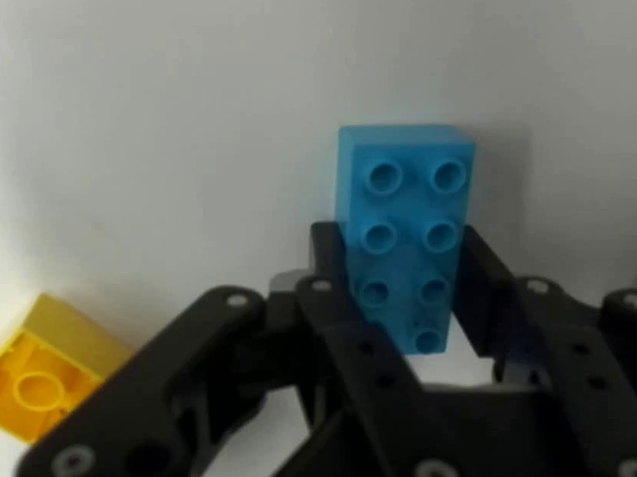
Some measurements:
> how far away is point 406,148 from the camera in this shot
About 5.8 in.
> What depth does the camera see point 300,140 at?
About 6.6 in.
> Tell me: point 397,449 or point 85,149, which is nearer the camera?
Point 397,449.
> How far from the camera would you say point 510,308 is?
About 4.9 in.
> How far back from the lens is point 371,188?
About 5.8 in.
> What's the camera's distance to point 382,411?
About 3.2 in.
